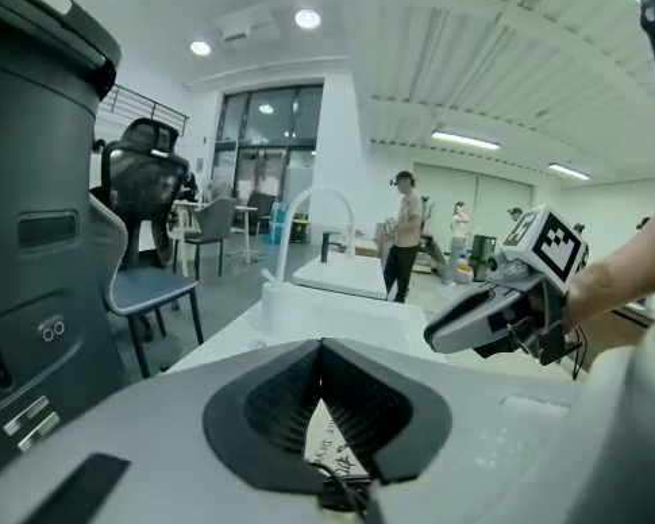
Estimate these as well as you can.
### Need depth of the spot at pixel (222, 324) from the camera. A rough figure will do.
1.2 metres

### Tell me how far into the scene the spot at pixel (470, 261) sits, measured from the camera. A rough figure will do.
4.1 metres

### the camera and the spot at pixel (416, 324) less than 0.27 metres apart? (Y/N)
N

